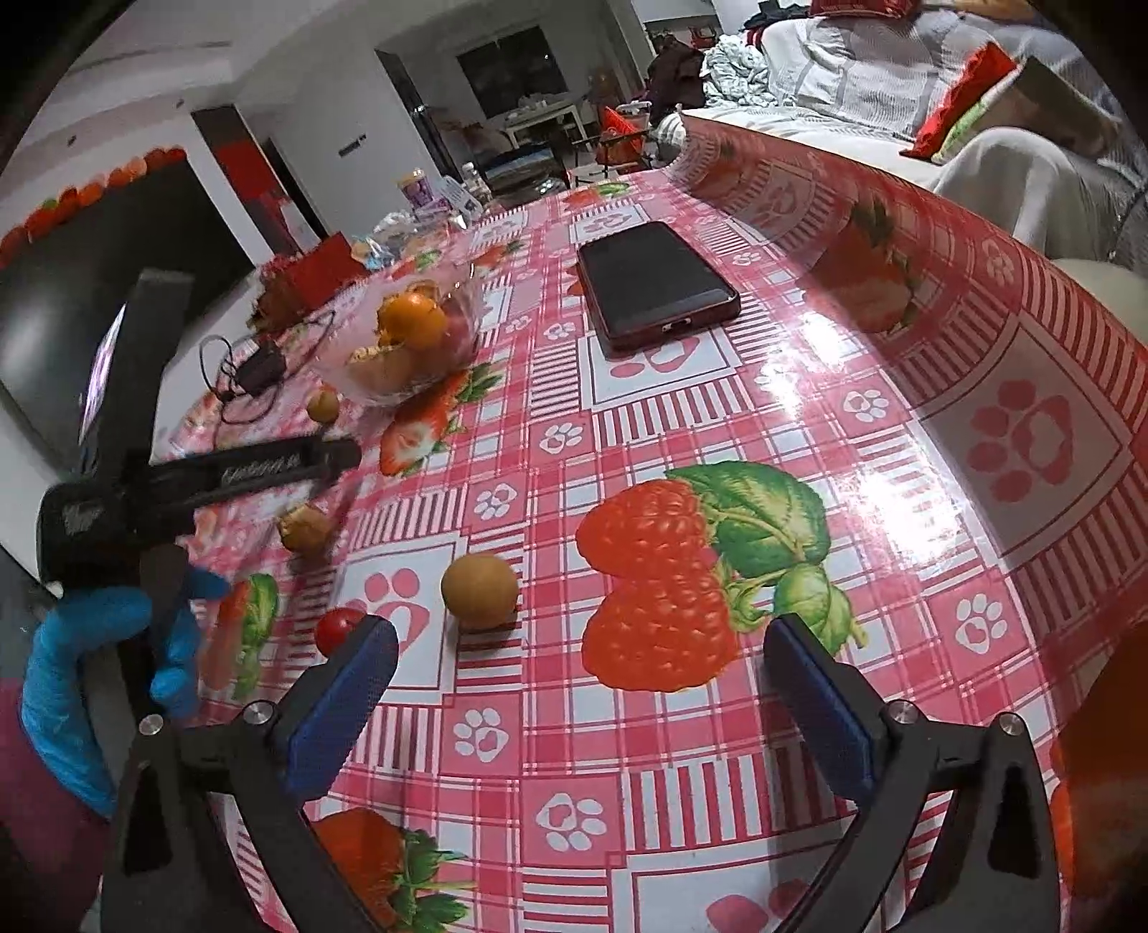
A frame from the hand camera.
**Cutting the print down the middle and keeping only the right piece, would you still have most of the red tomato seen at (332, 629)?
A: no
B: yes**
A

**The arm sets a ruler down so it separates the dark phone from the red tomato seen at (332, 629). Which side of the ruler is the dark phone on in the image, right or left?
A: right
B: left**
A

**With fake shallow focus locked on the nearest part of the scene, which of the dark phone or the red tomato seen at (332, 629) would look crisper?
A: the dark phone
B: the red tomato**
B

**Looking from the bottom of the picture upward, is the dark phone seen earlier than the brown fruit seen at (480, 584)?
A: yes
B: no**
B

